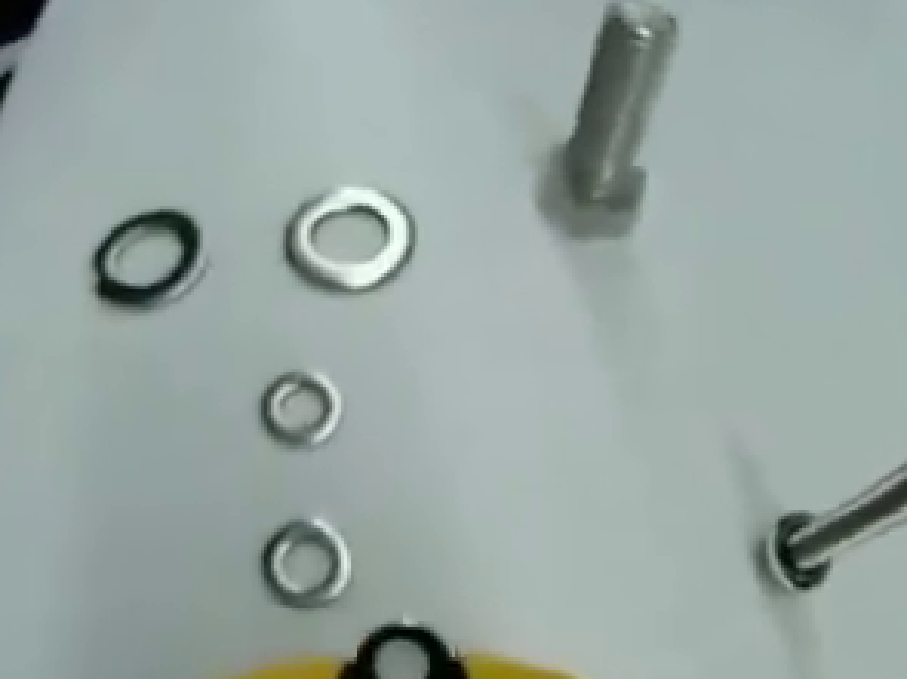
Q: What width must the gripper clear to close on the small washer at (345, 201) (centimetres)?
A: 3.5 cm
